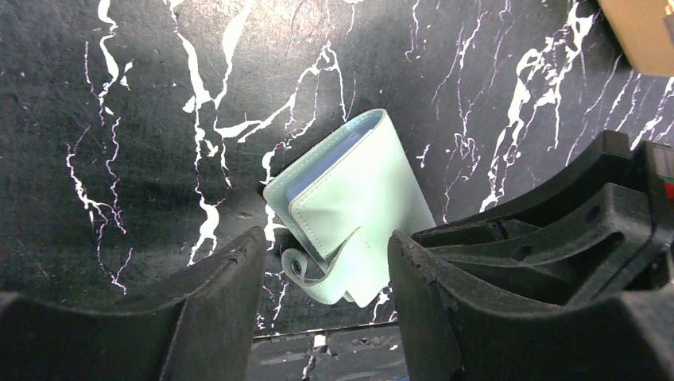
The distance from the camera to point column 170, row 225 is 16.9 centimetres.
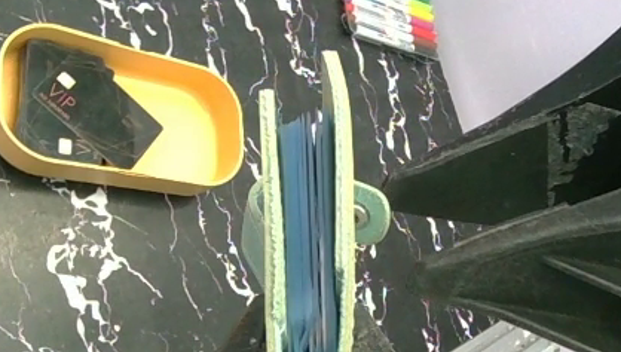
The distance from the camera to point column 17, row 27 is 48.9 centimetres.
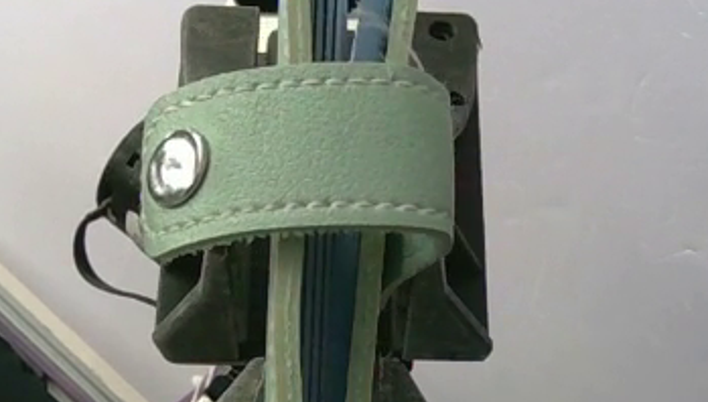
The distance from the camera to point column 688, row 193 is 73.7 centimetres.
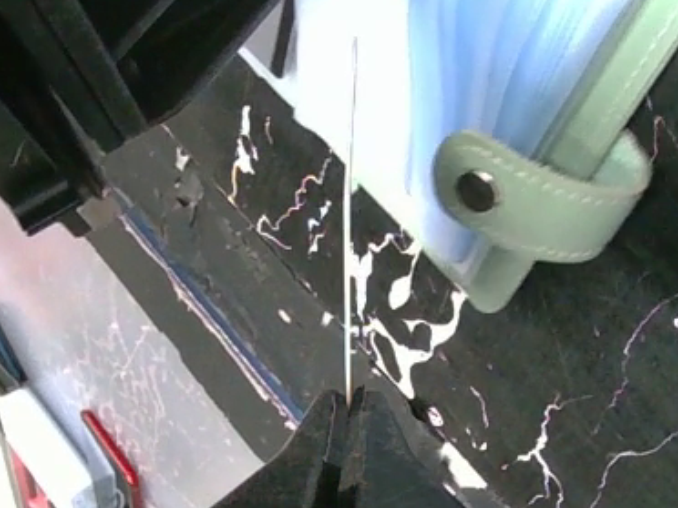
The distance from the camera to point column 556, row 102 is 15.9 centimetres.
